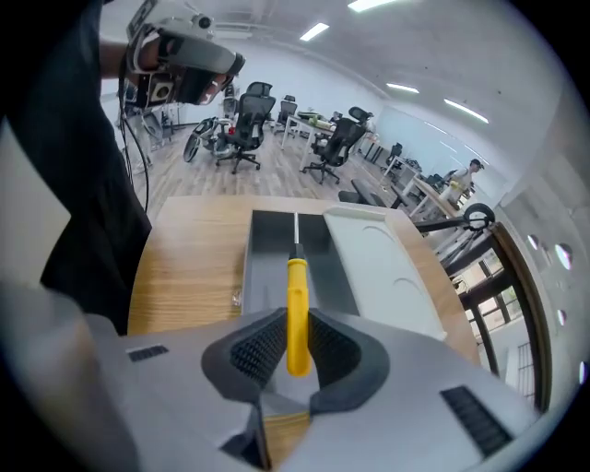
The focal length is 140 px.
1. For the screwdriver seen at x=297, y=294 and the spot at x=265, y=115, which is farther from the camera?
The spot at x=265, y=115.
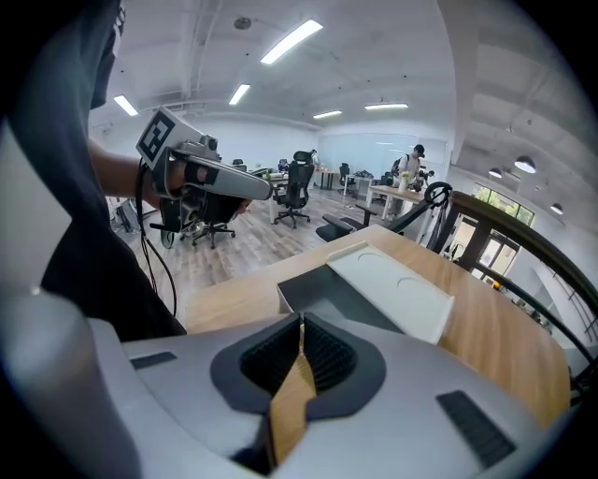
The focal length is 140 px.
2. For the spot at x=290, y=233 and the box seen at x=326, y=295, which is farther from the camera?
The spot at x=290, y=233.
